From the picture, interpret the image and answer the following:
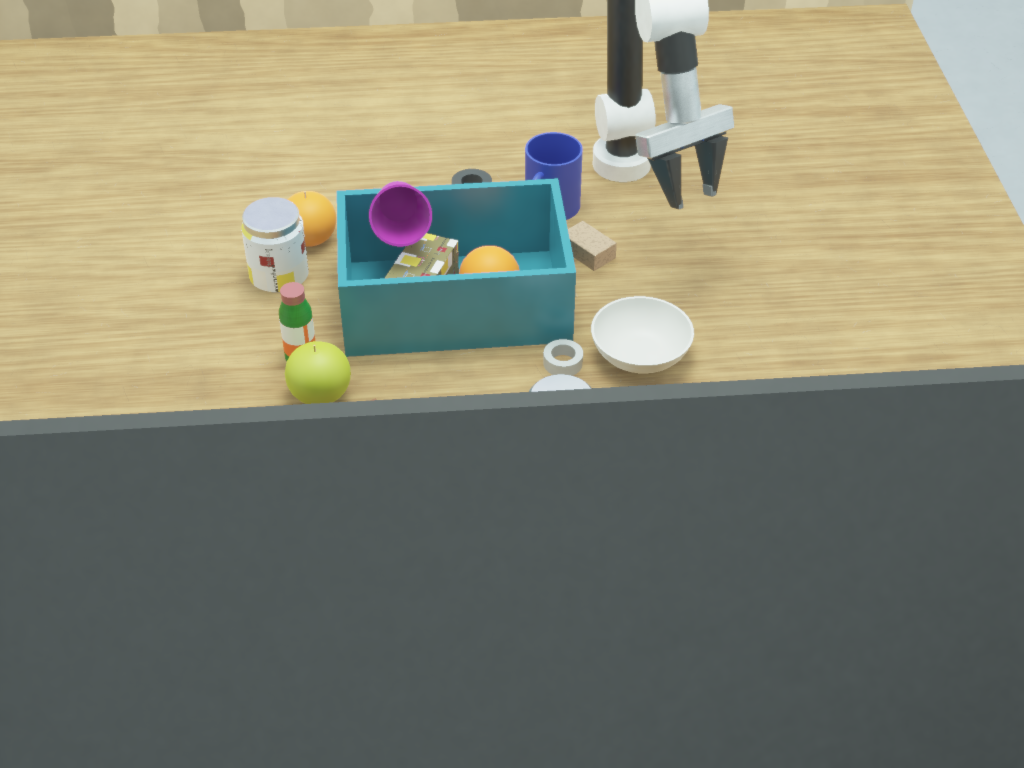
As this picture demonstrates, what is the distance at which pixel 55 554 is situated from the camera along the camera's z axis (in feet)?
4.858

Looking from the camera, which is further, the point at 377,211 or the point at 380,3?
the point at 380,3

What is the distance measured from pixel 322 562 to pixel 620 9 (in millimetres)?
946

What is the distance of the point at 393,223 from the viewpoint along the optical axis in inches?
78.03

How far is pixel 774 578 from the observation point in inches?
63.08

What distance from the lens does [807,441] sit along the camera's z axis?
145.3 cm

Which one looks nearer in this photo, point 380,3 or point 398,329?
point 398,329

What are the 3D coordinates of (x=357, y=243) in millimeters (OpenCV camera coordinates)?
(-213, -194, 2039)

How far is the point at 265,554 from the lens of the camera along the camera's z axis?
1507 mm

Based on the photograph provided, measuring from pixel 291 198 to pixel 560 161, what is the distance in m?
0.395

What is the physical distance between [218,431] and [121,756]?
0.568m

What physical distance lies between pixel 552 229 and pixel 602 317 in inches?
6.40

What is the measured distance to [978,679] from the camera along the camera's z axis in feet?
5.815

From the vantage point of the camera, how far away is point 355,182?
2201mm

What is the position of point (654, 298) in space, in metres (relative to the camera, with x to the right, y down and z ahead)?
(0.188, -0.113, 1.946)

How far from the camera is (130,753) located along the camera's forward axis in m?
1.738

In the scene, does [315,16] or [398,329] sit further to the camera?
[315,16]
